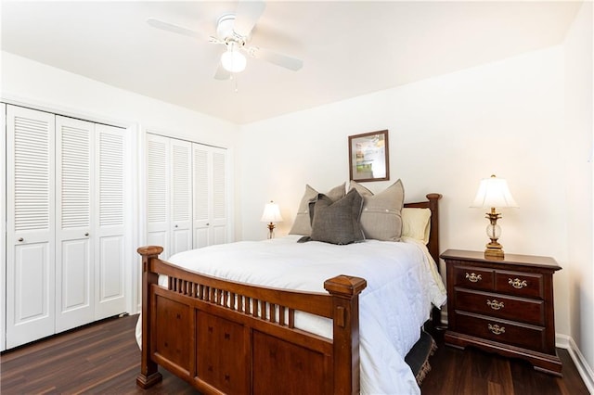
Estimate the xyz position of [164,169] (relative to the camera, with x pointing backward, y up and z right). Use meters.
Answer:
(-3.47, 0.34, -1.57)

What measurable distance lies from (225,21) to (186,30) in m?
0.31

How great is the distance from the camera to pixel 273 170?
4.09 m

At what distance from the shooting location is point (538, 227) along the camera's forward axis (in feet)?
7.75

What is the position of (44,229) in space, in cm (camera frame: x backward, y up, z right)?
(-256, -28, -222)

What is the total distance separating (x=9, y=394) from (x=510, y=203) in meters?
3.55

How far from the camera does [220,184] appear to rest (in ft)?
13.6

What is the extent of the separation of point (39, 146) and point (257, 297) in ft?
8.38

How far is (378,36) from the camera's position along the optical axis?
2.17m

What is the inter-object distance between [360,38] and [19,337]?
360cm

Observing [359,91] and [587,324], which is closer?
[587,324]

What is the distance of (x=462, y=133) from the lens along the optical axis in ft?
8.84

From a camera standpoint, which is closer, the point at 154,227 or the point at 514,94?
the point at 514,94

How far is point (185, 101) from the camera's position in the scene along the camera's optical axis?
348 centimetres

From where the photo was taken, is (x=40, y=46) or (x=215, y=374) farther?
(x=40, y=46)

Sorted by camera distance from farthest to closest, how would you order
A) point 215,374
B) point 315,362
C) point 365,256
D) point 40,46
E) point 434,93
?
1. point 434,93
2. point 40,46
3. point 365,256
4. point 215,374
5. point 315,362

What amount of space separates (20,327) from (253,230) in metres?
2.58

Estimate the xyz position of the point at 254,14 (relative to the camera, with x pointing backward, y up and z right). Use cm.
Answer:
(-163, 102, -24)

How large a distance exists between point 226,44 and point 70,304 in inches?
106

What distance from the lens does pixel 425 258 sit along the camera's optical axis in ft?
7.55

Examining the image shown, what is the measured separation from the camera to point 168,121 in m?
3.52

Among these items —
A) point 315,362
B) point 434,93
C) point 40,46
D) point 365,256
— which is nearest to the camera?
point 315,362

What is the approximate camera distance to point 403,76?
2.83 metres
